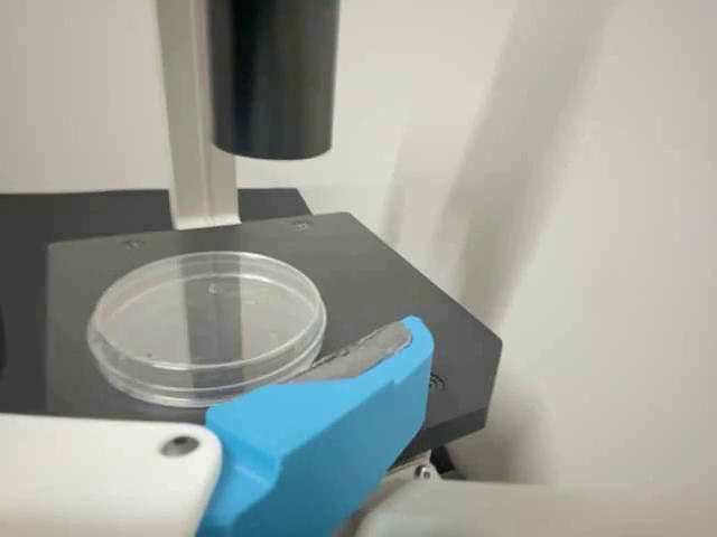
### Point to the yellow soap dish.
I can't answer that: there isn't a yellow soap dish in the photo.

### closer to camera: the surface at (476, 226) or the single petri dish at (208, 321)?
the single petri dish at (208, 321)

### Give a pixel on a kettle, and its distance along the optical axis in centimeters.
I don't see any kettle in this image.

